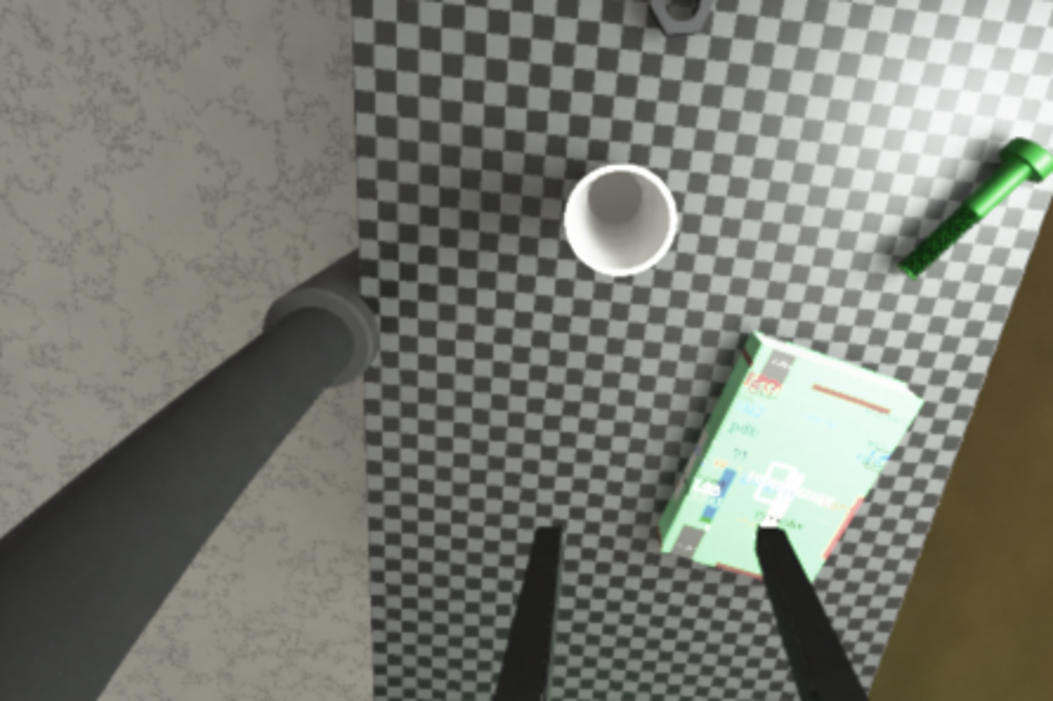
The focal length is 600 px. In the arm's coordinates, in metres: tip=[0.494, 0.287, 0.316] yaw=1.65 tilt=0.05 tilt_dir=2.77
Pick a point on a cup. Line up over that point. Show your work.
Cup: at (619, 220)
Going straight down, the gripper lands at: (607, 203)
Gap right in the image ≈ 0.009 m
Gap up in the image ≈ -0.014 m
Image right, in the arm's axes = (cos(yaw), sin(yaw)) = (cos(1.65), sin(1.65)) = (-0.079, 0.997)
Image up, in the arm's axes = (-sin(yaw), cos(yaw)) = (-0.997, -0.079)
Move = gap right · image right + gap up · image up = 0.009 · (-0.079, 0.997) + (-0.014) · (-0.997, -0.079) = (0.013, 0.010) m
New position = tip + move = (0.494, 0.287) + (0.013, 0.010) = (0.507, 0.297) m
Length of the move = √(0.013² + 0.010²) = 0.016 m
Lined up to begin with (within 0.02 m)? 0.016 < 0.02, so yes
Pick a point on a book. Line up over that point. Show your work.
Book: at (785, 456)
Going straight down, the gripper lands at: (607, 203)
Gap right in the image ≈ 0.153 m
Gap up in the image ≈ -0.217 m
Image right, in the arm's axes = (cos(yaw), sin(yaw)) = (cos(1.65), sin(1.65)) = (-0.079, 0.997)
Image up, in the arm's axes = (-sin(yaw), cos(yaw)) = (-0.997, -0.079)
Move = gap right · image right + gap up · image up = 0.153 · (-0.079, 0.997) + (-0.217) · (-0.997, -0.079) = (0.204, 0.170) m
New position = tip + move = (0.494, 0.287) + (0.204, 0.170) = (0.698, 0.457) m
Length of the move = √(0.204² + 0.170²) = 0.266 m
Lined up to begin with (within 0.02 m)? 0.266 ≥ 0.02, so no
